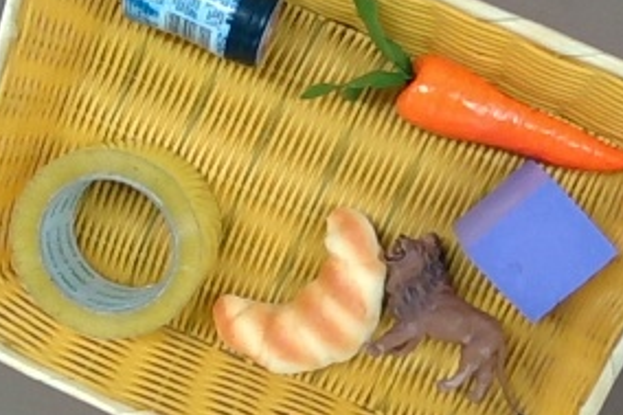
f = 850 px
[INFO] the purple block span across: 6.2 cm
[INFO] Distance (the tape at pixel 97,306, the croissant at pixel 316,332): 13.0 cm
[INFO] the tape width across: 11.8 cm
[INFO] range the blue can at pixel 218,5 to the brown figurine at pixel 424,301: 20.5 cm
